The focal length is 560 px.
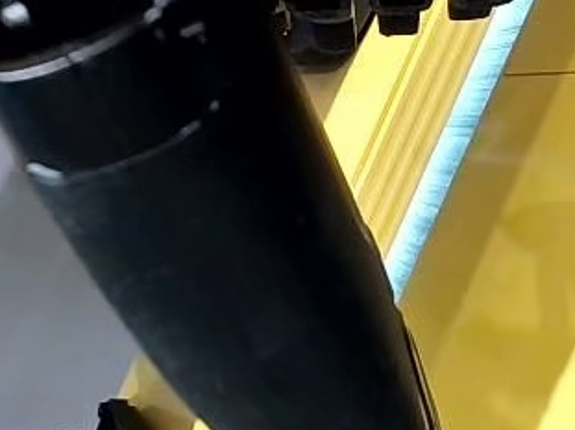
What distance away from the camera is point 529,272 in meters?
0.702

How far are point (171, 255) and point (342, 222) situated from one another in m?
0.019

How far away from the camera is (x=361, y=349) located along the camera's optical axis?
0.068 m

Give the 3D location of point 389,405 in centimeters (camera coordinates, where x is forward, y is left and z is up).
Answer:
(7.5, -1.4, -2.5)

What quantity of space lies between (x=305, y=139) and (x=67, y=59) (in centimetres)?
2.4

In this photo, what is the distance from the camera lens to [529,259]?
71.0 cm

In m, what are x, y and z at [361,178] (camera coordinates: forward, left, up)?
(0.371, -0.050, 0.025)

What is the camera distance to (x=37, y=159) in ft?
0.177

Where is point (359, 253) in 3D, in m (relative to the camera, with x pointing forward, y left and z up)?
(0.066, -0.009, -0.005)

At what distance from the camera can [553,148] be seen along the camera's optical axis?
73.6 cm

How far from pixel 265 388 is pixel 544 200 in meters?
0.739

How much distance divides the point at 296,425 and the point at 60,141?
1.73 inches

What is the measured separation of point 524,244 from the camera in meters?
0.729

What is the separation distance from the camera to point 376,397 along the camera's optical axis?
73 mm

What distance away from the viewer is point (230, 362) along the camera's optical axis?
0.213ft

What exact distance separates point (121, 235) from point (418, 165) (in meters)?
0.337

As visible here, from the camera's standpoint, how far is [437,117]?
370mm
